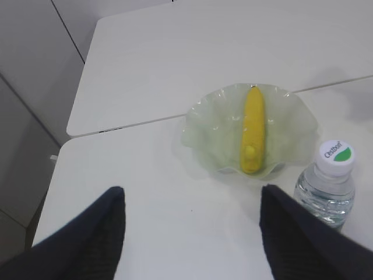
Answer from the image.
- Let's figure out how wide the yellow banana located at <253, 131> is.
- 38 millimeters
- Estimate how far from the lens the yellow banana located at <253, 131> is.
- 477 millimeters
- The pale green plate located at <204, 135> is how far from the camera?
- 523 millimeters
